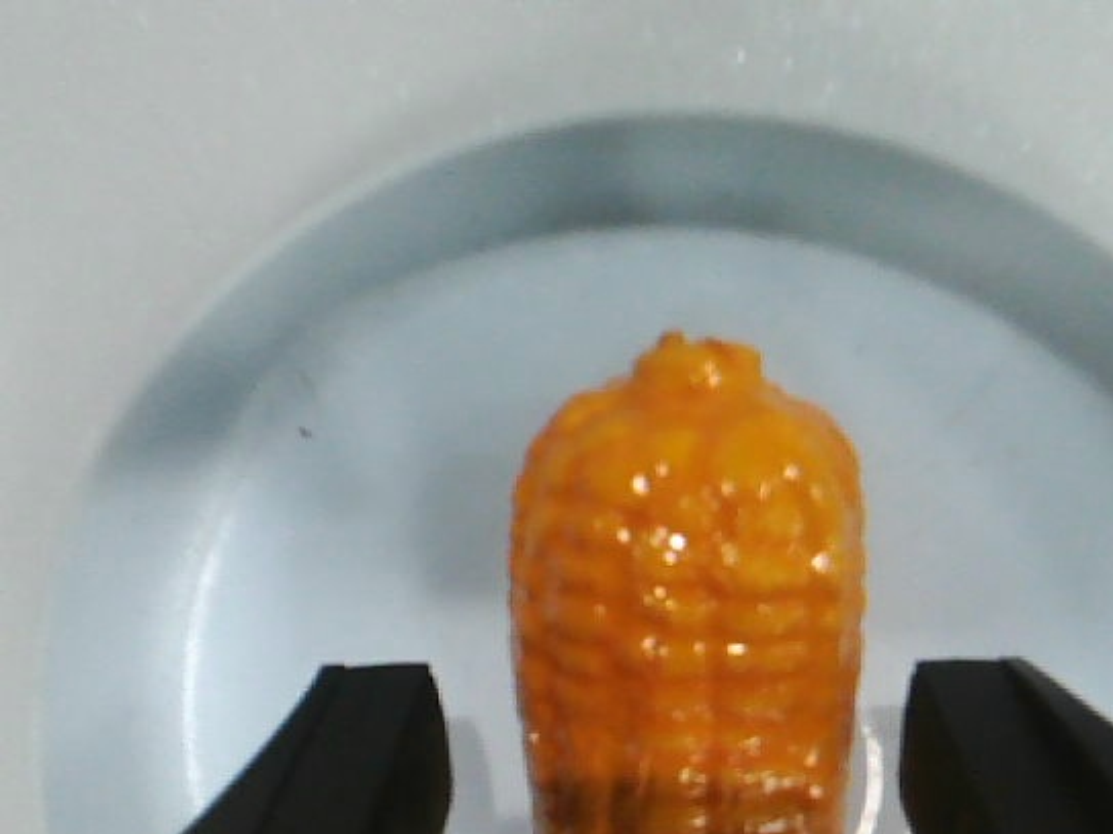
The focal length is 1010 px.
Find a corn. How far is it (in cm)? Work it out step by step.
Position in the image: (689, 564)
Edge pixels: (517, 658), (859, 658)
Span in pixels = 859 − 517 = 342 px
True span ≈ 4.0 cm
Depth = focal length × true span / span in pixels = 1010 × 4.0 / 342 = 11.8 cm
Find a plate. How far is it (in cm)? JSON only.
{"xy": [1091, 511], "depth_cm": 14.4}
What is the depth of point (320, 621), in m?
0.155
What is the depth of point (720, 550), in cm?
10.8
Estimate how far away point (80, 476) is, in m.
0.156
